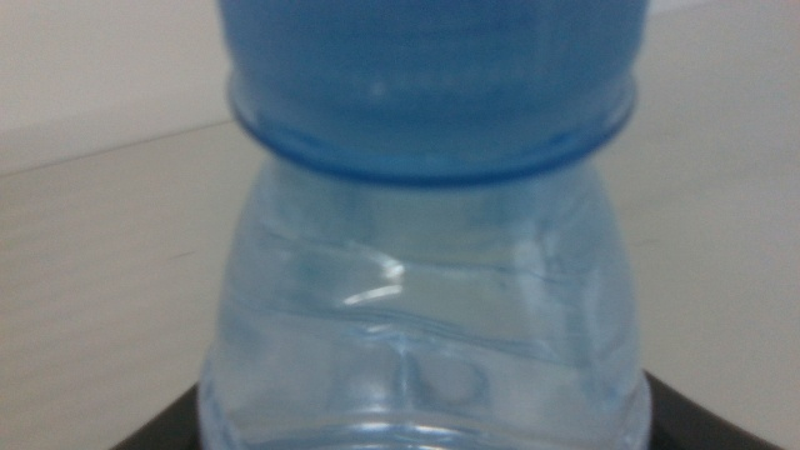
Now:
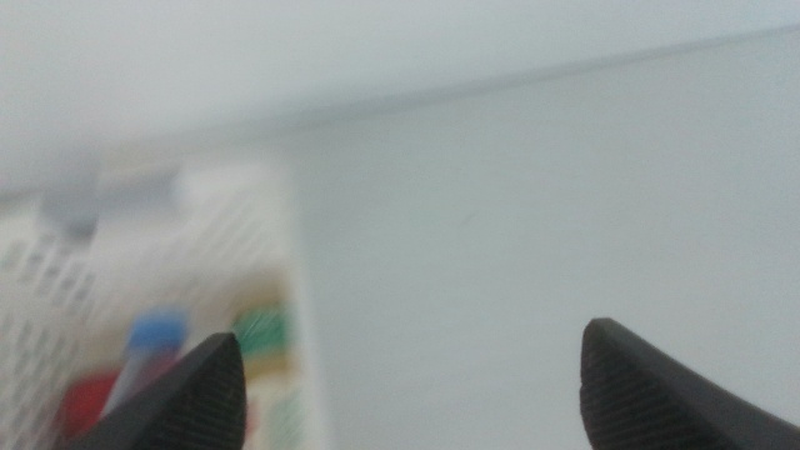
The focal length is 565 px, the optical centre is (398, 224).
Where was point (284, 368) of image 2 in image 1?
out of view
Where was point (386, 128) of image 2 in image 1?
[61, 173]
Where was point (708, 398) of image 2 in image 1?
on the gripper
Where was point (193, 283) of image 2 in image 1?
out of view
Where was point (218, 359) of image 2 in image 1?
on the gripper
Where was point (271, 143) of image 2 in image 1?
out of view
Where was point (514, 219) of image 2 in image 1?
[211, 252]
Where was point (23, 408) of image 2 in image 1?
out of view
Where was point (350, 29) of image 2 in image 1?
out of view
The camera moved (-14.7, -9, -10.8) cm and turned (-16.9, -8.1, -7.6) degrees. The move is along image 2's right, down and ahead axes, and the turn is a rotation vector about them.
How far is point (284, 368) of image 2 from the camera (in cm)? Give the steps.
Same point in image 1: out of view, so can't triangulate
Depth by eye ≈ 33.8 cm
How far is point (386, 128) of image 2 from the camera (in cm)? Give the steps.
Same point in image 1: (61, 173)
Lens distortion: small
With the camera's turn undone = (61, 173) rotated by (16.9, 8.1, 7.6) degrees = (160, -35)
Parallax in x = 160 - 386 = -226 px
Pixels from centre = 160 - 398 = -238 px
Depth = (focal length × move right - pixels from centre × move ahead) / parallax = (565 × (-14.7) - (-238) × (-10.8)) / (-226) = (-8305.5 - 2570.4) / (-226) = -10875.9 / (-226) = 48.1 cm
